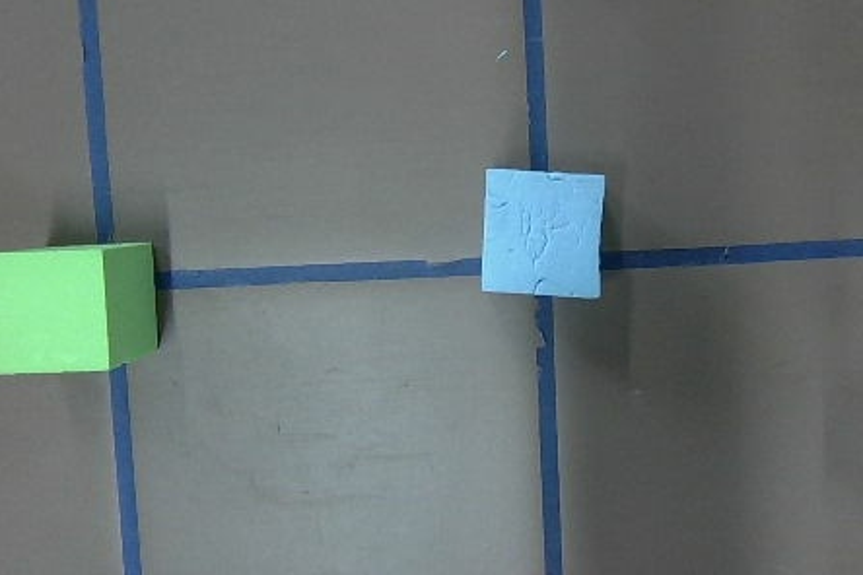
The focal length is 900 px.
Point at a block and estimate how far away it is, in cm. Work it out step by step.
Location: (65, 307)
Edges: (66, 246), (74, 370)
Span in pixels = √((74 − 66)² + (370 − 246)²) = 124 px
Real span ≈ 6.3 cm
Distance = focal length × real span ÷ span in pixels = 900 × 6.3 ÷ 124 = 45.7 cm
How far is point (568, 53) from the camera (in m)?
0.488
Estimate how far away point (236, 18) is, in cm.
48.9
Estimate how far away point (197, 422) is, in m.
0.509
